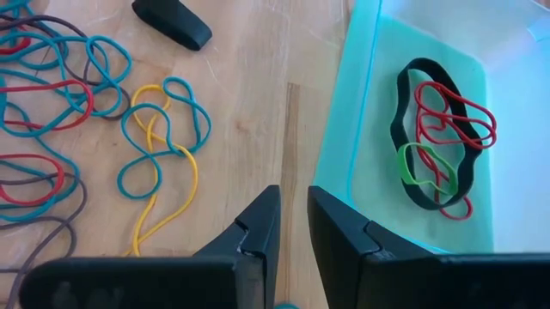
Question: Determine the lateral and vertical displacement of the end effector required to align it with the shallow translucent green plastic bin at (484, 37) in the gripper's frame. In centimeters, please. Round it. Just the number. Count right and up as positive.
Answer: [21, 7]

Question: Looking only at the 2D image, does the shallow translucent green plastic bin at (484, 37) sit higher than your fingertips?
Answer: yes

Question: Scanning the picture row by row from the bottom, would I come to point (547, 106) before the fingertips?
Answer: no

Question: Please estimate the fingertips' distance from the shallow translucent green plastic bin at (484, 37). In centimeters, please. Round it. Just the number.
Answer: 31

